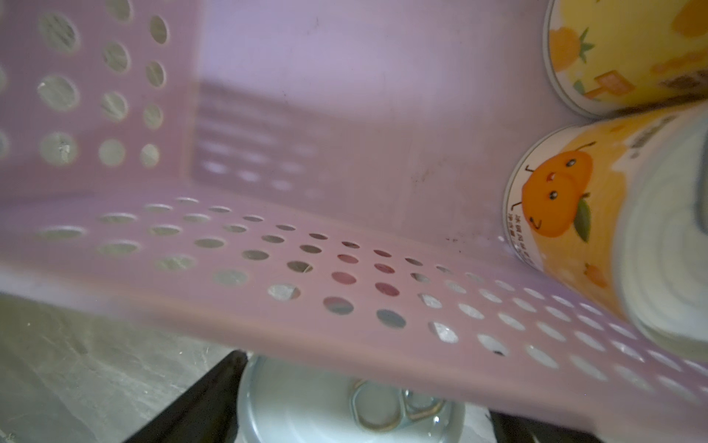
1. The orange can at [606, 200] closer than 7 inches to the fingertips? (yes/no)
Yes
